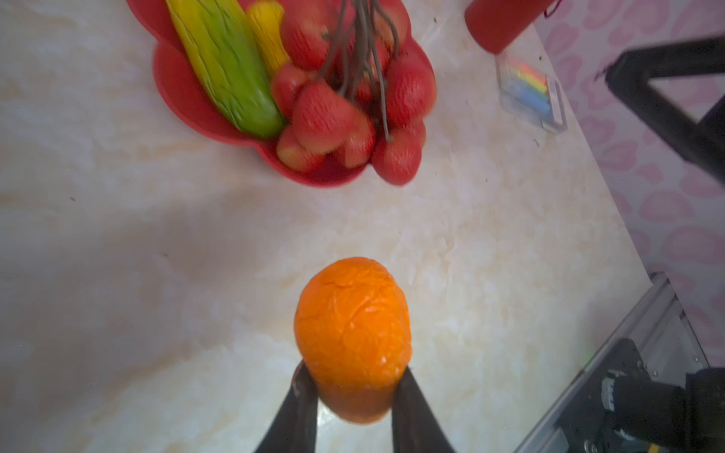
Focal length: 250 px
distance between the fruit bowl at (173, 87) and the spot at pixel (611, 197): 671 millimetres
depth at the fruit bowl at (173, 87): 165 millimetres
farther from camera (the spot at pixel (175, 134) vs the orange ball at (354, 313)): the spot at pixel (175, 134)
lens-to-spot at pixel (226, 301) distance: 190 millimetres
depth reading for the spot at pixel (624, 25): 453 millimetres
